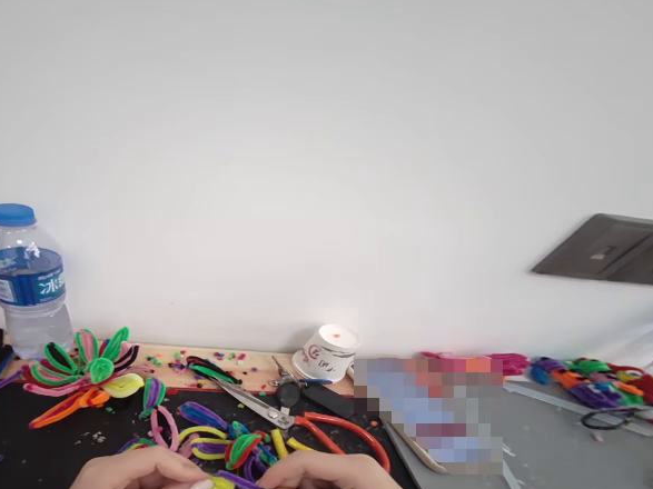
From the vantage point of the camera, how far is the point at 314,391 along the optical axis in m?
0.380

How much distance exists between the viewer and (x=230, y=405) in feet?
1.072

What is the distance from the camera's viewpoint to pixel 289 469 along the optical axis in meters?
0.199

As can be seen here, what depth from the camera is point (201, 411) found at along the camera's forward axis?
29.3 centimetres

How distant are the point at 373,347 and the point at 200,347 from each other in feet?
0.813

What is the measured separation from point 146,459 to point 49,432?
6.15 inches

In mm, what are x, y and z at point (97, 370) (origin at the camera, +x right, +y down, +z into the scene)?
(-194, 144, 247)

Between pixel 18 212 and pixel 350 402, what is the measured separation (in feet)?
1.355

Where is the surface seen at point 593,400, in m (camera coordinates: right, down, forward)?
(0.314, 0.258, 0.501)

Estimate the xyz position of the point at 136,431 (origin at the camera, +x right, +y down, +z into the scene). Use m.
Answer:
(-0.169, 0.231, 0.258)

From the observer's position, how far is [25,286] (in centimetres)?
24.1

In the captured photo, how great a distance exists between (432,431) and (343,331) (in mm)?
166

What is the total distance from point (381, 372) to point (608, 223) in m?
0.327

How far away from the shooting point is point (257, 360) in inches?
16.52

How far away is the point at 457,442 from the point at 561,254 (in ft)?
0.909

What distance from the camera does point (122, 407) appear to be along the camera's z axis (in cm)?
27.4

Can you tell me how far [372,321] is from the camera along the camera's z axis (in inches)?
21.65

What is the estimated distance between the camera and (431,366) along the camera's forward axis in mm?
500
